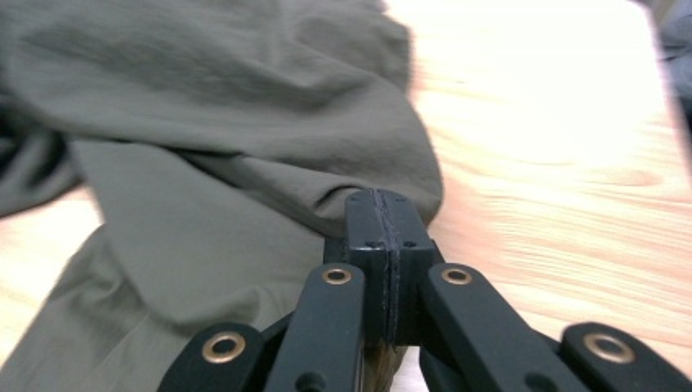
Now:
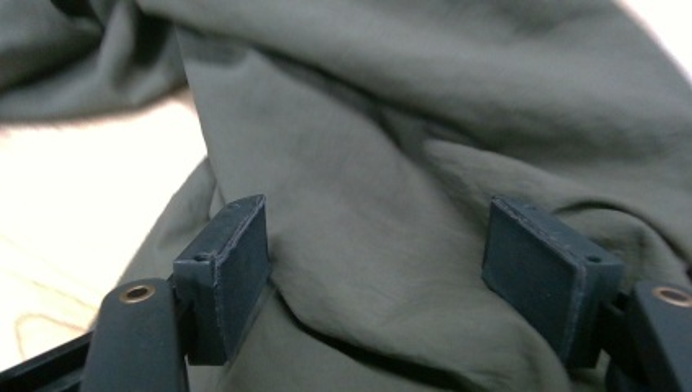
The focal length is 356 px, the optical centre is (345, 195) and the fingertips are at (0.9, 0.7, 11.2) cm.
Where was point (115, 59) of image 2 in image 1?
[29, 168]
